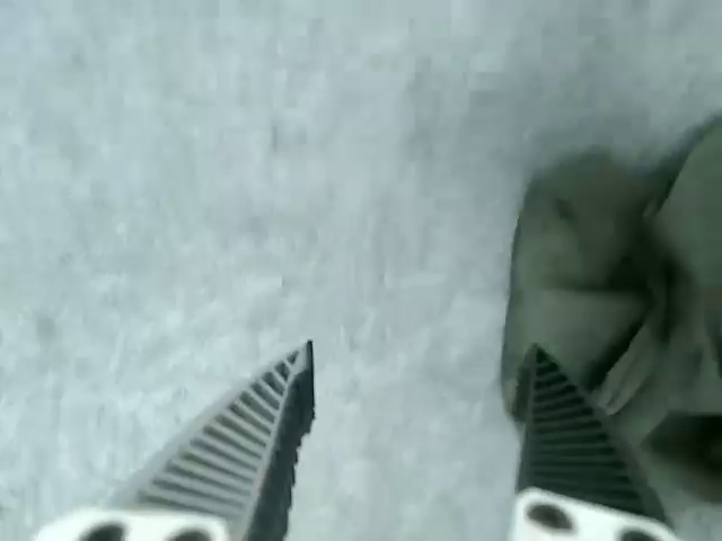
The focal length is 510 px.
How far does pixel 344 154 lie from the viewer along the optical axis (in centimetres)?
22.4

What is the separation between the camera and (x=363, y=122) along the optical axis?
220mm

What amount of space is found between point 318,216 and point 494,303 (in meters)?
0.091

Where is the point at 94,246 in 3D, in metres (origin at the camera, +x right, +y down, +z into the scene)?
(-0.120, -0.010, 0.242)

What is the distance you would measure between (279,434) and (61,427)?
223mm

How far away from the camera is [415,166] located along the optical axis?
22.4cm

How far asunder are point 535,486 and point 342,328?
169 millimetres

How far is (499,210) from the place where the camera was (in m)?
0.227

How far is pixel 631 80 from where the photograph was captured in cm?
21.0

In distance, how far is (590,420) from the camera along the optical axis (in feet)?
0.321

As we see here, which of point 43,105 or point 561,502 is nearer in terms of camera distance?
point 561,502

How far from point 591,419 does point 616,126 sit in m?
0.161

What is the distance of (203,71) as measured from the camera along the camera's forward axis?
0.219 meters

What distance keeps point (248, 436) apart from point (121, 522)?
2.7 cm

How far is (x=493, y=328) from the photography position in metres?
0.241

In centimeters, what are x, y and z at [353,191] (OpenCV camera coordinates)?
(0.2, -3.4, 22.8)

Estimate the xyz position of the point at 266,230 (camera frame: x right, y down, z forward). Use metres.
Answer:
(-0.038, -0.017, 0.236)

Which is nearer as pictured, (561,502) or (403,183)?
(561,502)

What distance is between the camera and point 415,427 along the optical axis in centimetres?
25.6

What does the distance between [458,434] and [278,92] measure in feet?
0.599

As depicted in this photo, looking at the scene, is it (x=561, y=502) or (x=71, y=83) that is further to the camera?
(x=71, y=83)
